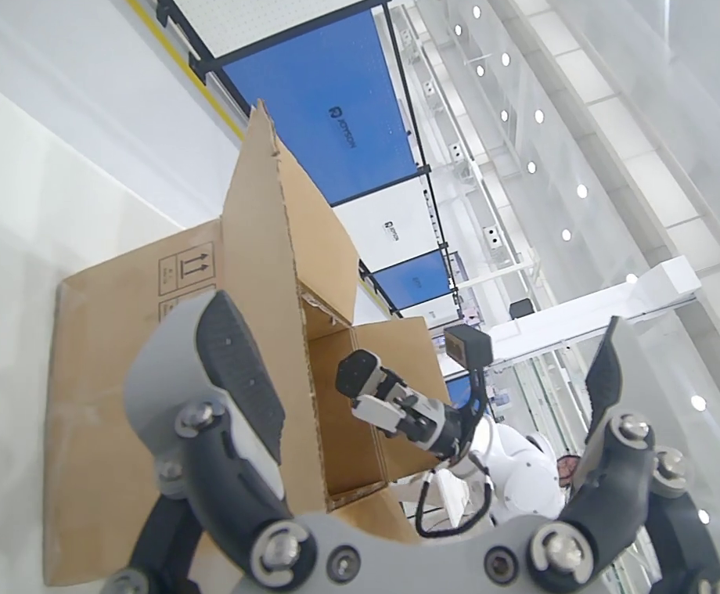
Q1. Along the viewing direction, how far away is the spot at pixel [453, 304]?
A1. 230.4 in

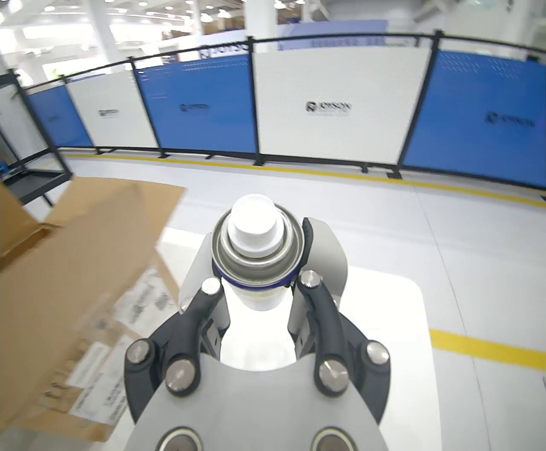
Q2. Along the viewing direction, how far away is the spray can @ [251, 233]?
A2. 3.0 in

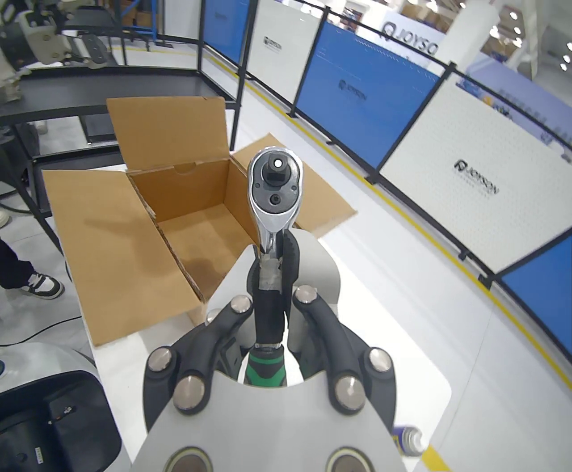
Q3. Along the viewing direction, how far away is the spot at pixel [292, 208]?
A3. 4.8 in

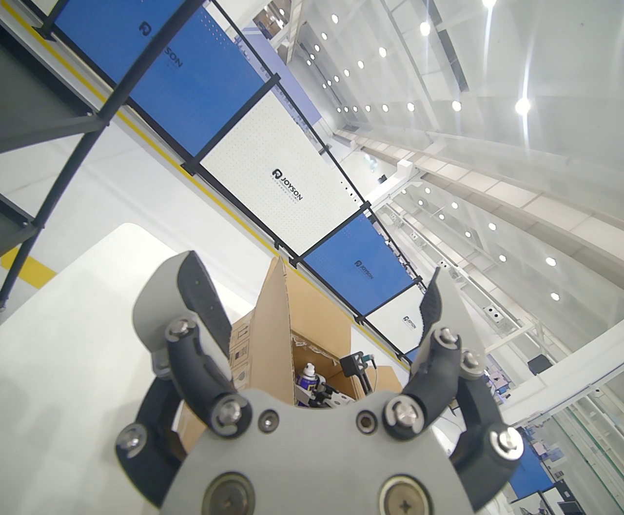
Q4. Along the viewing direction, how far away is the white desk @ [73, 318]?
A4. 12.1 in

